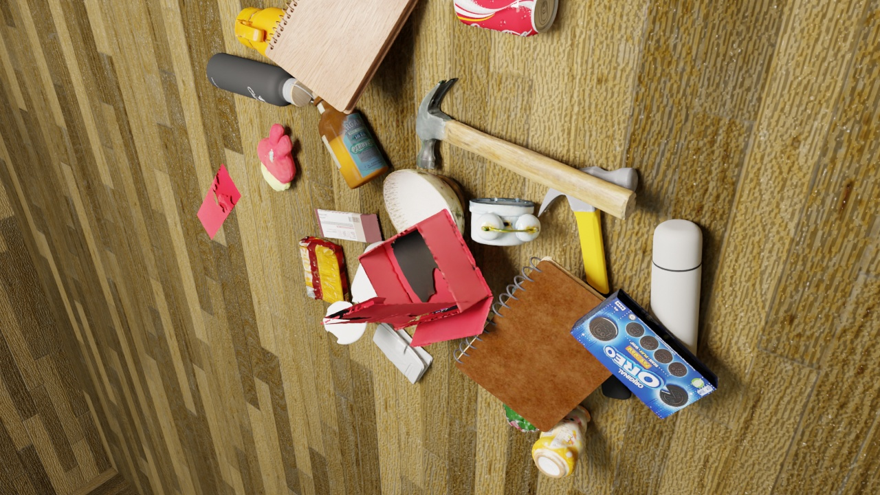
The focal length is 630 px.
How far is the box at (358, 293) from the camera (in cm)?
102.2
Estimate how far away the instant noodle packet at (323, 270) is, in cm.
116.5
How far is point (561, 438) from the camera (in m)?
0.854
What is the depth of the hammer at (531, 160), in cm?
77.3
